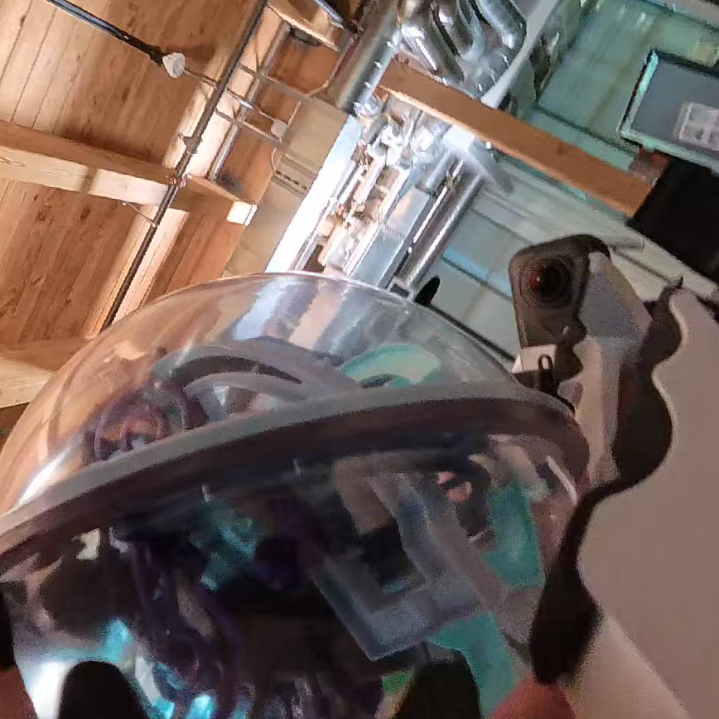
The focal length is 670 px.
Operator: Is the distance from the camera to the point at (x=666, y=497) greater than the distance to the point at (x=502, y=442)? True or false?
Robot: false
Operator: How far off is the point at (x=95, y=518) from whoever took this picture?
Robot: Close to 12 centimeters.
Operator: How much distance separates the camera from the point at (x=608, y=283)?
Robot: Approximately 18 centimeters.
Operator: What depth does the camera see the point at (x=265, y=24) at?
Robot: I'd estimate 396 centimeters.
